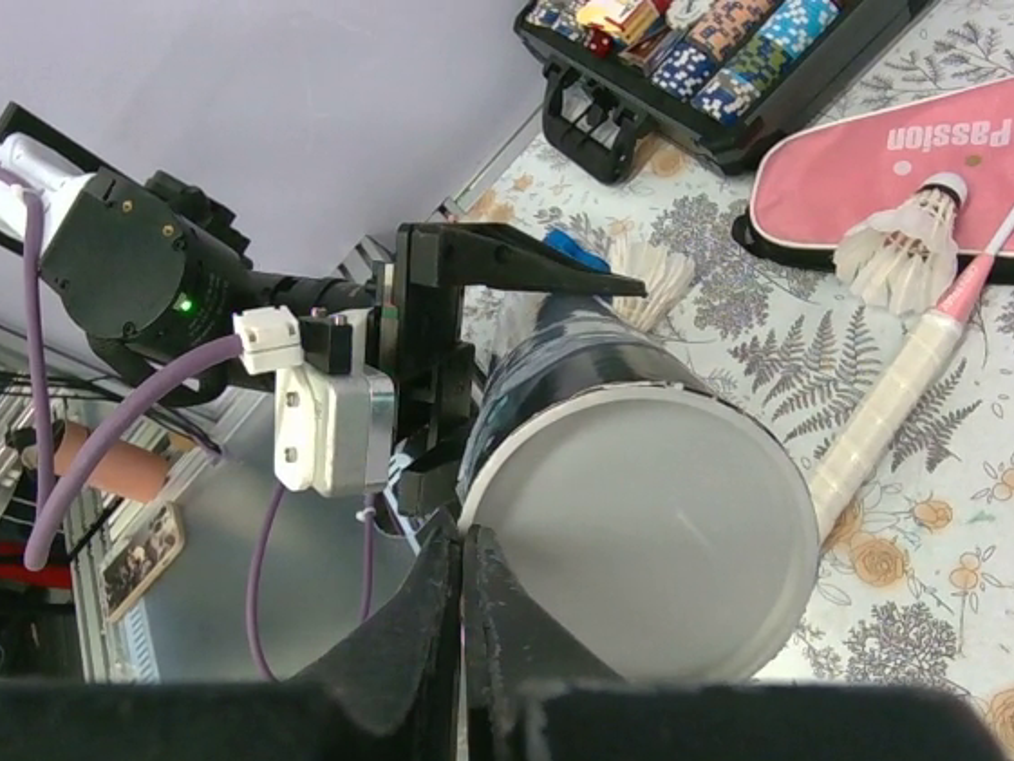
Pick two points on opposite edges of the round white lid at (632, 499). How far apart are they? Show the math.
Actual size ~ 6.3 cm
Opposite edges: (538, 415), (787, 638)
Apparent size = sqrt((787 - 538)**2 + (638 - 415)**2) = 334 px
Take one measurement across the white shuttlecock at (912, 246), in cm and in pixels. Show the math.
Actual size ~ 5.5 cm
Opposite edges: (889, 210), (942, 292)
Apparent size = sqrt((942 - 889)**2 + (292 - 210)**2) = 98 px
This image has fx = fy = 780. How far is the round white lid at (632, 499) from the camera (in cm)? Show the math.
Depth = focal length * actual size / apparent size = 780 * 6.3 / 334 = 14.7 cm
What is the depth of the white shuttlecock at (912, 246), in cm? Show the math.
Depth = focal length * actual size / apparent size = 780 * 5.5 / 98 = 43.8 cm
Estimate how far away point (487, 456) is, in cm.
14.3
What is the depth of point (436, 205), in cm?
88.3
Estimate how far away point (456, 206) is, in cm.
82.3
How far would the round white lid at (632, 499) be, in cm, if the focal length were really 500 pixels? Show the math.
Depth = focal length * actual size / apparent size = 500 * 6.3 / 334 = 9.4 cm
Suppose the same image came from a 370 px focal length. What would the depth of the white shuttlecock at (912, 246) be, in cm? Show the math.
Depth = focal length * actual size / apparent size = 370 * 5.5 / 98 = 20.8 cm
